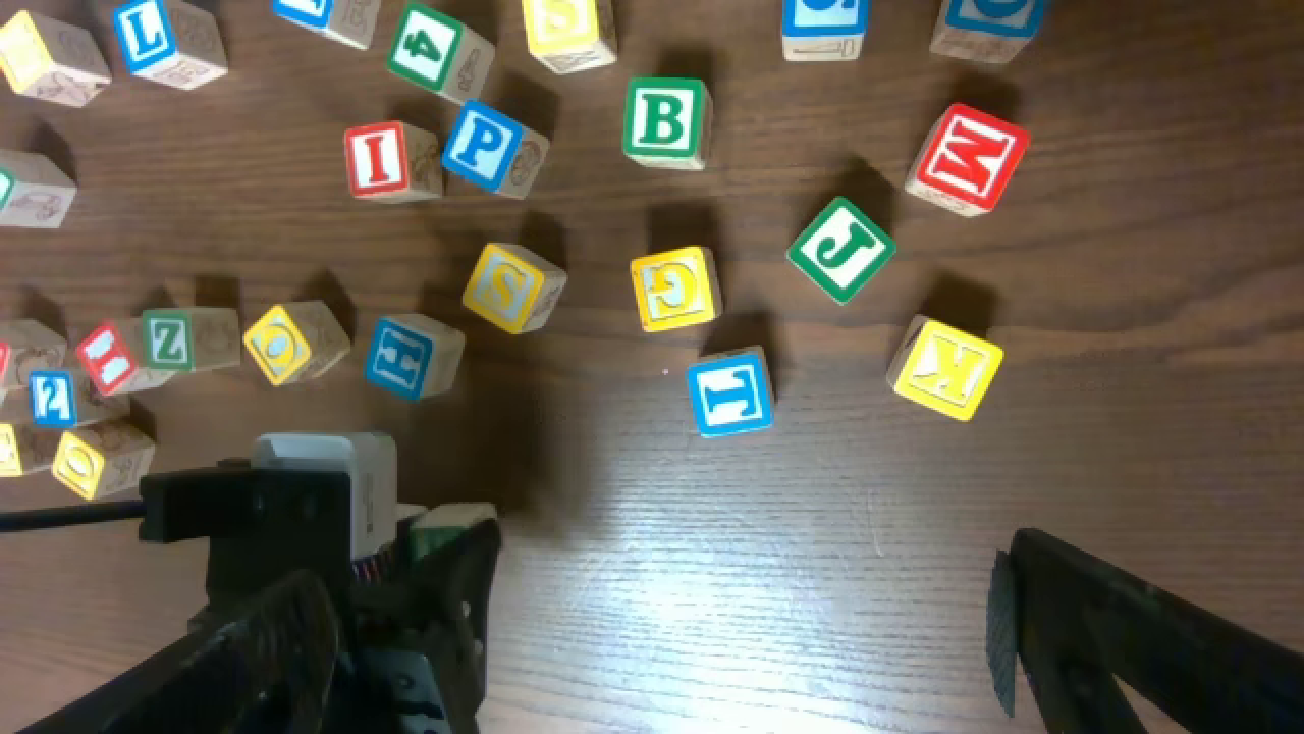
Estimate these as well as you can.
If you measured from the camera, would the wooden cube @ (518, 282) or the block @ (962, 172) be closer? block
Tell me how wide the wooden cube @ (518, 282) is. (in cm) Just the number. 3.7
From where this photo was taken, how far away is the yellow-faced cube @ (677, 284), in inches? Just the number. 10.4
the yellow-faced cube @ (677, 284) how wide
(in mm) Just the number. 33
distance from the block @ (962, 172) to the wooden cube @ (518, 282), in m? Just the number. 0.177
